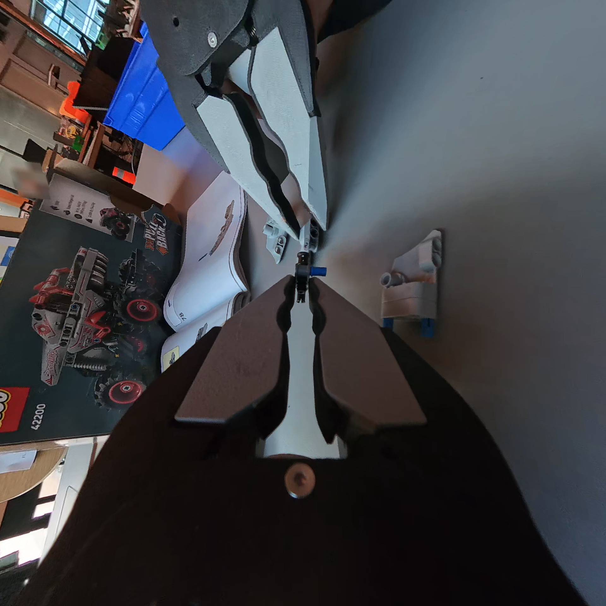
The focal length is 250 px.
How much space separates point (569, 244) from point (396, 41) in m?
0.19

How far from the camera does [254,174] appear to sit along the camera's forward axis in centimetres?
16.6

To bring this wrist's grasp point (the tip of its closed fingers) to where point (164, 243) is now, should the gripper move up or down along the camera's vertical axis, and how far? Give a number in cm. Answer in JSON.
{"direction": "up", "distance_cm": 6.3}

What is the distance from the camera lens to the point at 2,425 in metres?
0.17

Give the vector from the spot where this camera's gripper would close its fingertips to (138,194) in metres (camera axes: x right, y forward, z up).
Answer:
(-0.259, 0.248, 0.156)

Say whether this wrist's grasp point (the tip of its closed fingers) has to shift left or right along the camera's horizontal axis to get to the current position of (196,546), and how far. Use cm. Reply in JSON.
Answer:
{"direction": "left", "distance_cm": 1.7}

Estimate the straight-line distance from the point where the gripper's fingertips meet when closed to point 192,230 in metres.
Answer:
0.25

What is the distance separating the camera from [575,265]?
0.09 metres

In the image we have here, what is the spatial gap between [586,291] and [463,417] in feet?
0.24

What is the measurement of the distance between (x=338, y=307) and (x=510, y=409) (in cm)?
7.5

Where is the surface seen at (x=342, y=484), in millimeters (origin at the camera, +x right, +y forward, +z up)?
(8, 49, -35)

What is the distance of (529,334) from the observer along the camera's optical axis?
0.320 feet

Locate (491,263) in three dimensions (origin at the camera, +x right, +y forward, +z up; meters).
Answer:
(0.082, 0.111, 0.017)

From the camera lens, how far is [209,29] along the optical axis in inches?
5.17

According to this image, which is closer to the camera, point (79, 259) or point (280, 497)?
point (280, 497)

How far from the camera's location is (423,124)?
15.0 centimetres

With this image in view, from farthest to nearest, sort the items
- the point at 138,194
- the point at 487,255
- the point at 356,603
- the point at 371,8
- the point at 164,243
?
the point at 138,194, the point at 164,243, the point at 371,8, the point at 487,255, the point at 356,603

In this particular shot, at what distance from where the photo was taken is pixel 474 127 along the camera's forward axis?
13.0 centimetres

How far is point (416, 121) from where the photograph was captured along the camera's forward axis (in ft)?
0.50

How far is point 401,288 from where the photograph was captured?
12.1cm

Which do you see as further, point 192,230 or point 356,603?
point 192,230

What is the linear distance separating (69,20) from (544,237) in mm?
7788

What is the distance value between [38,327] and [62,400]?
0.06 meters

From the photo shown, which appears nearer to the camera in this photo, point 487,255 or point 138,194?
point 487,255

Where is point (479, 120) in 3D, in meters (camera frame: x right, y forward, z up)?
(0.090, 0.129, 0.093)

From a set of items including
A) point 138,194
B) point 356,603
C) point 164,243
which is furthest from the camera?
point 138,194

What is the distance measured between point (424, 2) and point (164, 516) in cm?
29.1
